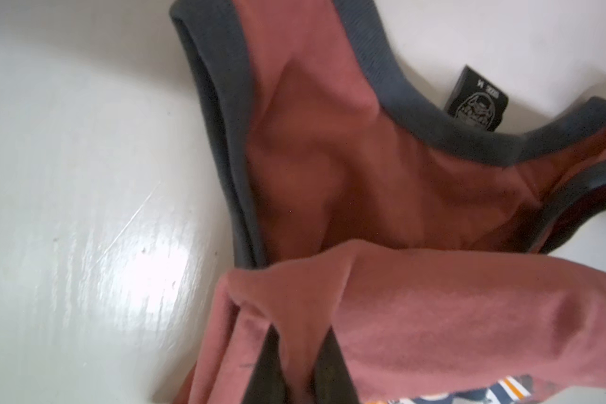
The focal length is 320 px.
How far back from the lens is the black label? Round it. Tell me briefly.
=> Around 18 cm.
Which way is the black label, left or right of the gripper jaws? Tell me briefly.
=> Confirmed: right.
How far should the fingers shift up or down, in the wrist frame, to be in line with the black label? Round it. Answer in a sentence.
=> Offset is 3 cm up.
